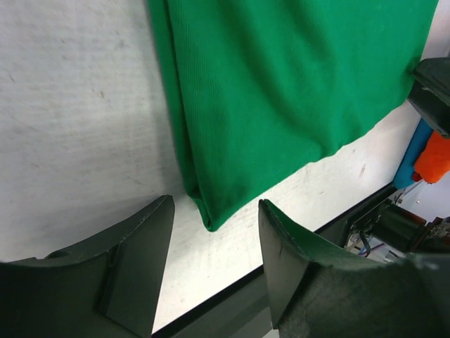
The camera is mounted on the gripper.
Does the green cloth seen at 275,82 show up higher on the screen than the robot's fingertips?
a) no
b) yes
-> b
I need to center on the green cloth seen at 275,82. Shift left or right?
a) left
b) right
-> b
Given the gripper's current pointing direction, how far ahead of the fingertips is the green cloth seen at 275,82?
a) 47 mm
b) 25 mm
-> a
